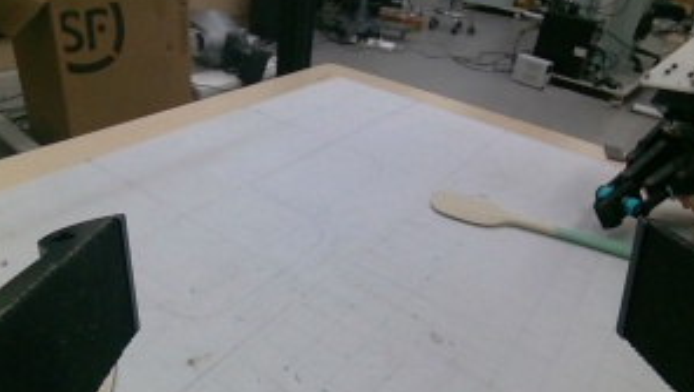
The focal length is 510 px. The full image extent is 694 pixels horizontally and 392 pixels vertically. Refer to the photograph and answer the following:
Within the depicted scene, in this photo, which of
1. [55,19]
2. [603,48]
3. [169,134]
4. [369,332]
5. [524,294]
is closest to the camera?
[369,332]

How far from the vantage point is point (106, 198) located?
1.335ft

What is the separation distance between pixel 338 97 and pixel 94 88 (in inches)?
49.48

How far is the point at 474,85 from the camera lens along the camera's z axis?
3.187m

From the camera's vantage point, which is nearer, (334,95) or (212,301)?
(212,301)

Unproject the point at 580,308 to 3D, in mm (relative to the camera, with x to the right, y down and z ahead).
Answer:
(164, 80, 362)

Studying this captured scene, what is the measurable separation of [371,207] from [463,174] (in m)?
0.132

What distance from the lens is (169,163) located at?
1.542 ft

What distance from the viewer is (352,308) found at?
0.331 metres

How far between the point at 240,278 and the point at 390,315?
104mm

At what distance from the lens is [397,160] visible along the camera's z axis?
0.539 m

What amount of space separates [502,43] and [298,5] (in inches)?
113.25

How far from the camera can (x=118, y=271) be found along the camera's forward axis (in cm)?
8.2

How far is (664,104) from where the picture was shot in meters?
0.424

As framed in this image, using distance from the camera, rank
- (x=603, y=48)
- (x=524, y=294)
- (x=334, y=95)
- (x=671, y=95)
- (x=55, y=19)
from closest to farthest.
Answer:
(x=524, y=294)
(x=671, y=95)
(x=334, y=95)
(x=55, y=19)
(x=603, y=48)

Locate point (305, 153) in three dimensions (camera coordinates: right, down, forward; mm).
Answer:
(-43, -43, 523)

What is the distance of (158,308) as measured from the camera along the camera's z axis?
30.8cm

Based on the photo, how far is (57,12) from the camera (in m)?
1.446

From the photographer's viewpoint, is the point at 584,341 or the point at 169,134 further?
the point at 169,134

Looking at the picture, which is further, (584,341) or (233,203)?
(233,203)

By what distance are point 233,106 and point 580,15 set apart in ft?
11.147

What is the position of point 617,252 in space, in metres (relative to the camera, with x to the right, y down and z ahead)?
(0.225, 0.047, 0.431)

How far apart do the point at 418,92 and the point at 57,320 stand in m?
0.740
